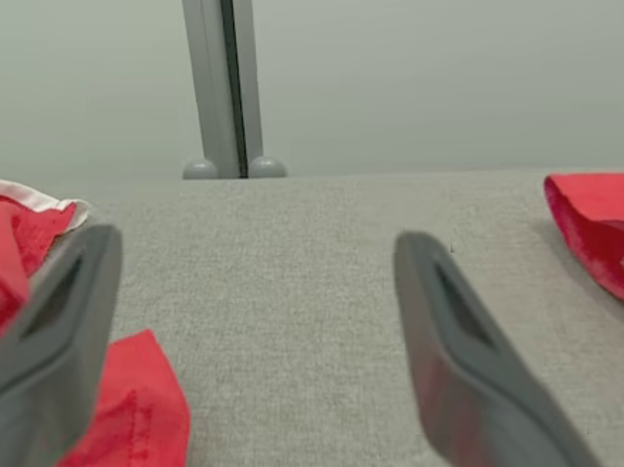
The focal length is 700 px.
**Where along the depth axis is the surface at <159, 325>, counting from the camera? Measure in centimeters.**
That's 29.2 cm.

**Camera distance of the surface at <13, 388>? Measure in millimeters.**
The camera is 75 mm from the surface at <13, 388>.

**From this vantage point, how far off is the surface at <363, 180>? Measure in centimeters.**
The surface at <363, 180> sits about 42.3 cm away.

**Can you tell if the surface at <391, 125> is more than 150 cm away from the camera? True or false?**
False.

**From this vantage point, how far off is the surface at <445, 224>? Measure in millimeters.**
Roughly 366 mm from the viewpoint.

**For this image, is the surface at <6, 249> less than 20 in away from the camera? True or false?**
True.

